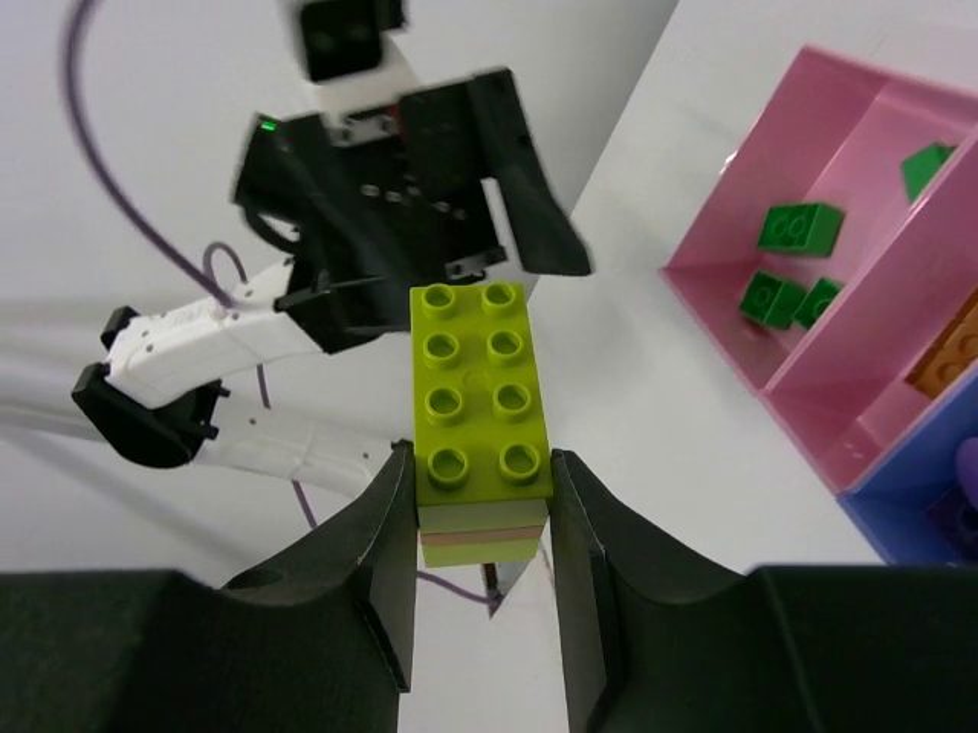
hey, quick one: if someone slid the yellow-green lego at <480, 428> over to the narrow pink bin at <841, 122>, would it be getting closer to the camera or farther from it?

farther

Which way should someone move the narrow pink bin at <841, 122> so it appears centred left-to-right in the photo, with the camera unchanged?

left

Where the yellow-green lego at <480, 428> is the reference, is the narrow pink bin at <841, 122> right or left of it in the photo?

right

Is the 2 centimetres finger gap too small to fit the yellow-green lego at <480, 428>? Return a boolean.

true

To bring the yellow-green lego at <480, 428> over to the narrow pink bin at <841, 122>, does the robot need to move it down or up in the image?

up

